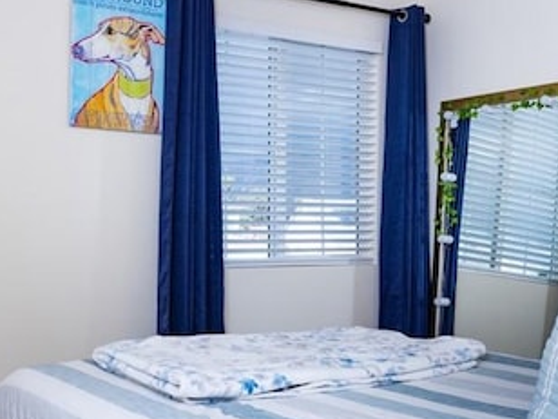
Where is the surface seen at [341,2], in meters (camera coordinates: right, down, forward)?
(0.31, -1.05, 4.02)

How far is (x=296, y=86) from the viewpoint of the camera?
3973 mm

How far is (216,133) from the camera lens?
138 inches

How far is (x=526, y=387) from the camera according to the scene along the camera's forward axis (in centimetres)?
211

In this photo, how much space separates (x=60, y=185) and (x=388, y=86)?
1882mm

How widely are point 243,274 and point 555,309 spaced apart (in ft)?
4.64

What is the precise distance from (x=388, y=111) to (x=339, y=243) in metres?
0.75

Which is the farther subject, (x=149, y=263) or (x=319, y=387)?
(x=149, y=263)

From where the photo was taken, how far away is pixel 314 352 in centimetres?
228

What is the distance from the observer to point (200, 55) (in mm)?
3451

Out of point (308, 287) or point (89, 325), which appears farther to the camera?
point (308, 287)

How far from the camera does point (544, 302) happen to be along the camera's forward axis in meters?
3.63

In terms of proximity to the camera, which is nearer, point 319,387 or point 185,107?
point 319,387

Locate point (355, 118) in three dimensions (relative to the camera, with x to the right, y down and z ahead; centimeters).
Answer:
(40, -48, 420)

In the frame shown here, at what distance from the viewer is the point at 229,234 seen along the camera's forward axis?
374cm

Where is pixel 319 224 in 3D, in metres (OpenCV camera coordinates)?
(0.21, 0.08, 4.05)

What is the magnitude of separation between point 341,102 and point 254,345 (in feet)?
6.68

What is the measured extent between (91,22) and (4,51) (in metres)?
0.41

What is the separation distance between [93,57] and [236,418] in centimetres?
209

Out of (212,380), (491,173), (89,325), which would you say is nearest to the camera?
(212,380)

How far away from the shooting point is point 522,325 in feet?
12.2

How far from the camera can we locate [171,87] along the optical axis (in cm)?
340

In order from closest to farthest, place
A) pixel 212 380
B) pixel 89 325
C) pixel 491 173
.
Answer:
pixel 212 380, pixel 89 325, pixel 491 173
